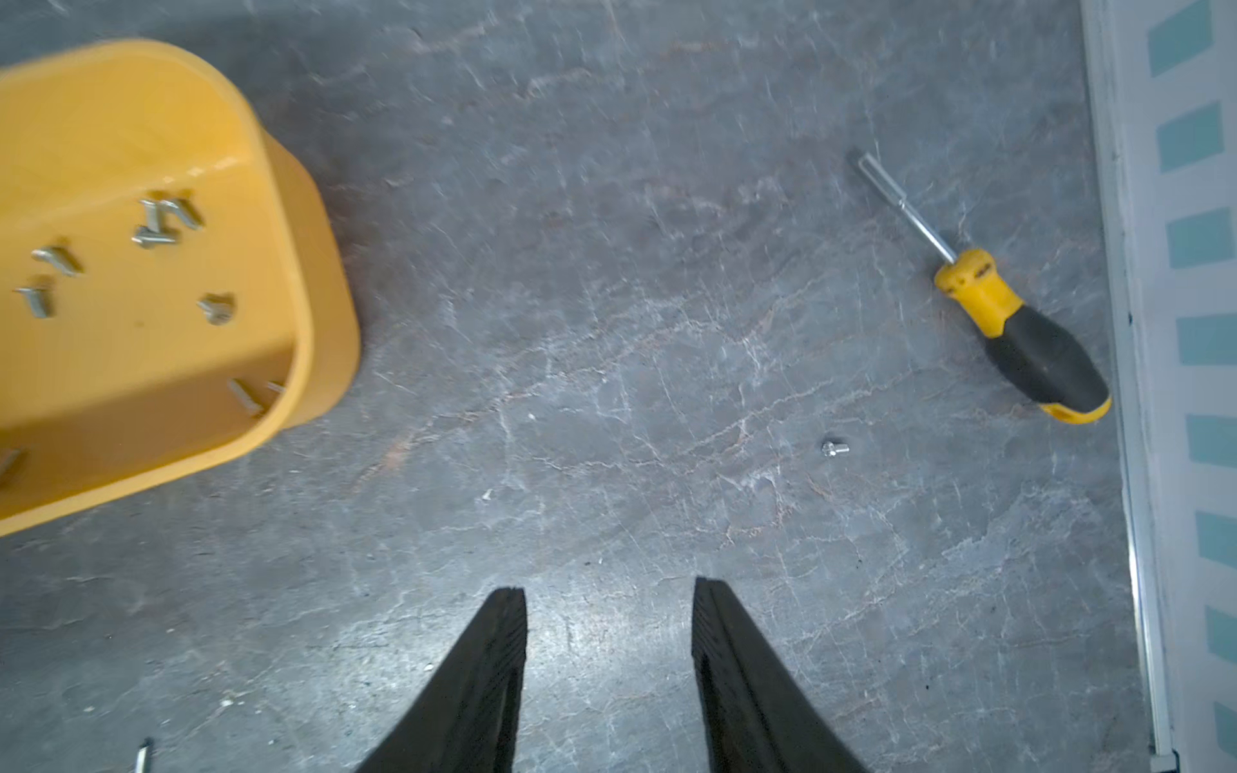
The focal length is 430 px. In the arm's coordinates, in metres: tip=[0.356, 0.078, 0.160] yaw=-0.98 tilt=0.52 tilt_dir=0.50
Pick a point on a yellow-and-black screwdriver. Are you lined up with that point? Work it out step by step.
Yellow-and-black screwdriver: pixel (1025, 335)
Where the gripper would land: (599, 484)
Gap right in the picture ≈ 0.229 m
Gap up in the picture ≈ 0.078 m
Picture right, in the arm's axes = (cos(yaw), sin(yaw)) = (cos(-0.98), sin(-0.98)) = (0.557, -0.830)
Picture up, in the arm's axes = (-sin(yaw), cos(yaw)) = (0.830, 0.557)
Move = gap right × picture right + gap up × picture up = 0.229 × (0.557, -0.830) + 0.078 × (0.830, 0.557) = (0.192, -0.147) m
Goal = tip + move = (0.356, 0.078) + (0.192, -0.147) = (0.548, -0.069) m
Distance to move = √(0.192² + (-0.147)²) = 0.242 m
Lined up (within 0.02 m)? 0.242 ≥ 0.02, so no
